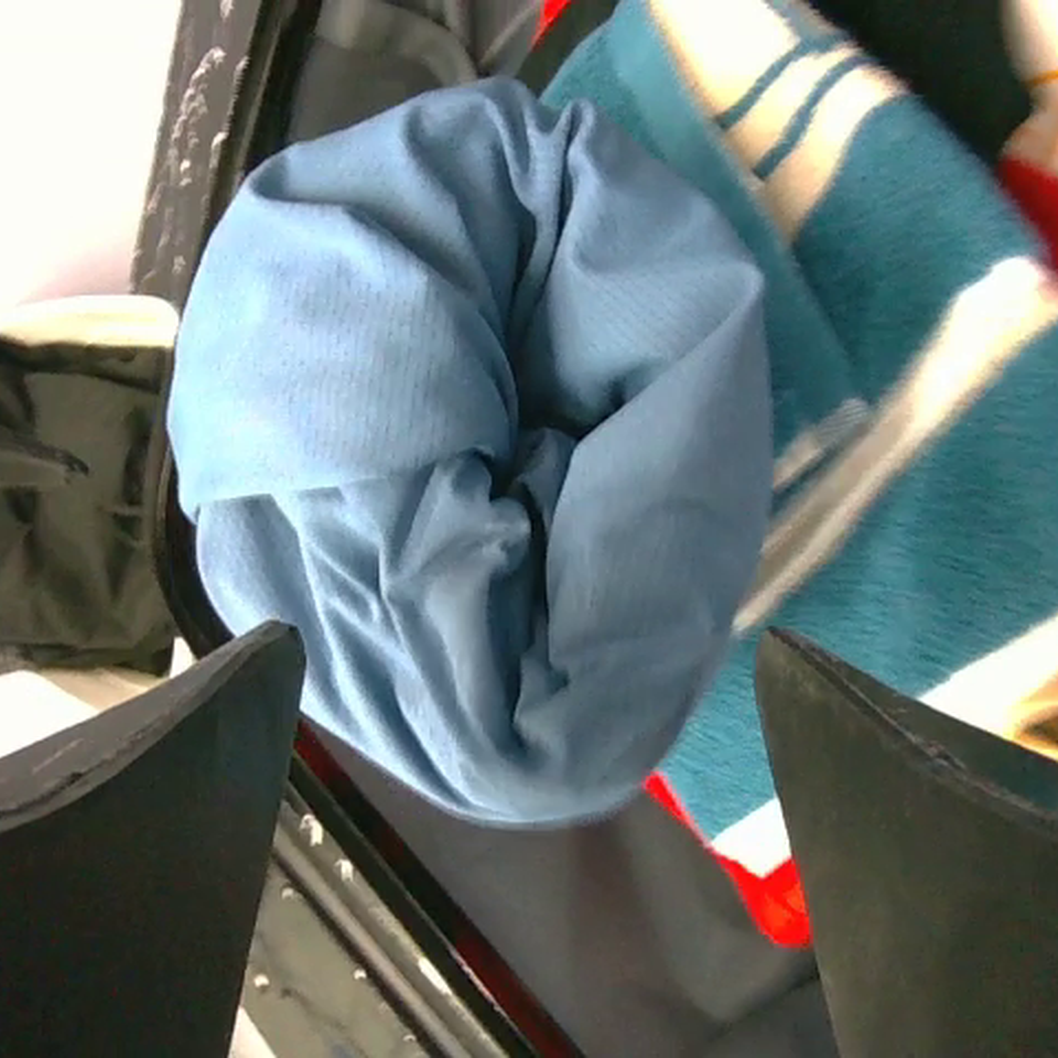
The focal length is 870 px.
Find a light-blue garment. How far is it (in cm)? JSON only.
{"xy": [470, 419], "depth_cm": 15.9}
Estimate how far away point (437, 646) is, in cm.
15.6
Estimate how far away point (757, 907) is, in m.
0.272
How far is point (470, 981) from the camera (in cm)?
28.8
